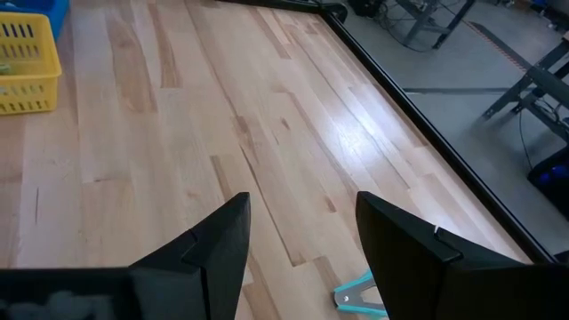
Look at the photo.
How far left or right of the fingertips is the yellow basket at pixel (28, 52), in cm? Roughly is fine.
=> It comes to 32 cm left.
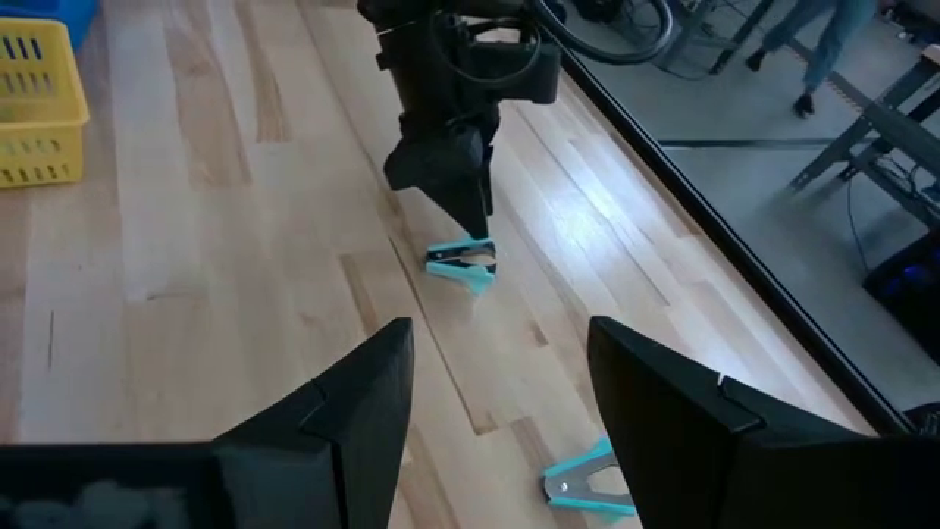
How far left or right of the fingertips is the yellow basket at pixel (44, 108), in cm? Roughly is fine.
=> It comes to 32 cm left.
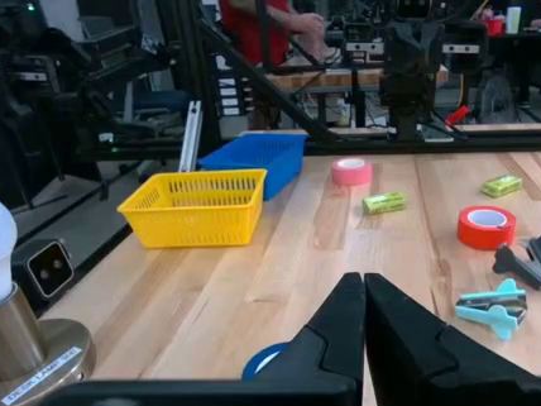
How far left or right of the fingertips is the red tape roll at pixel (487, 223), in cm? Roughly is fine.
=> It comes to 16 cm right.
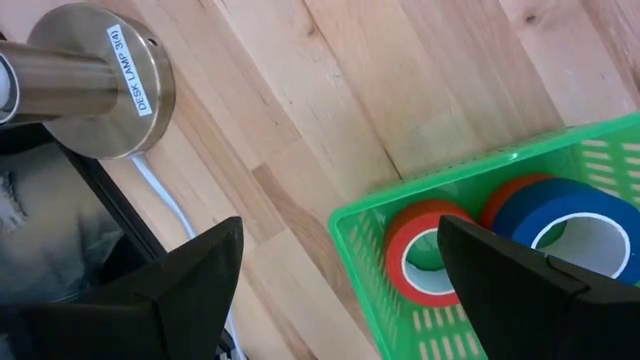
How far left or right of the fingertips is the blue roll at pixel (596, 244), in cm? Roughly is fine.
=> It comes to 13 cm right.
